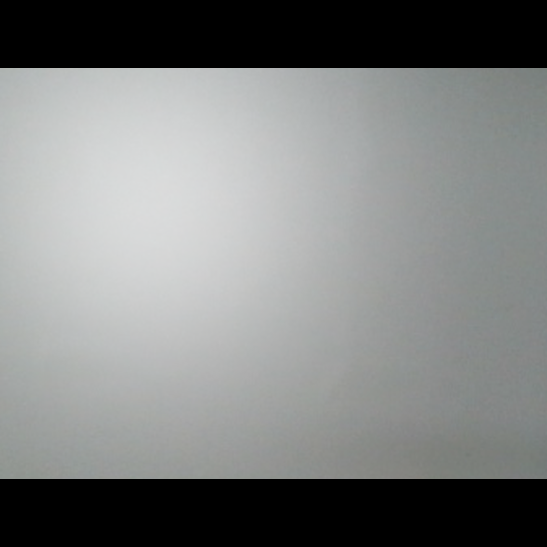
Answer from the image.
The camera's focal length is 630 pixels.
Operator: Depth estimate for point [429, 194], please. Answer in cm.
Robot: 51.4 centimetres
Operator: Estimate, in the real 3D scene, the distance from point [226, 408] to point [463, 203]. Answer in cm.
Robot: 25.9 centimetres
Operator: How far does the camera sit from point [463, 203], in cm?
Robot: 51.2 centimetres
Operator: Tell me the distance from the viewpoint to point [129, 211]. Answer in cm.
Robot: 53.1 centimetres
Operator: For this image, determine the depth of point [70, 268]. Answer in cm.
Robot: 53.5 centimetres
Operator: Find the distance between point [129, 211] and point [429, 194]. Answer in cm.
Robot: 24.4 centimetres
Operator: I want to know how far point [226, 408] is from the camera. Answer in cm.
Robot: 52.7 centimetres
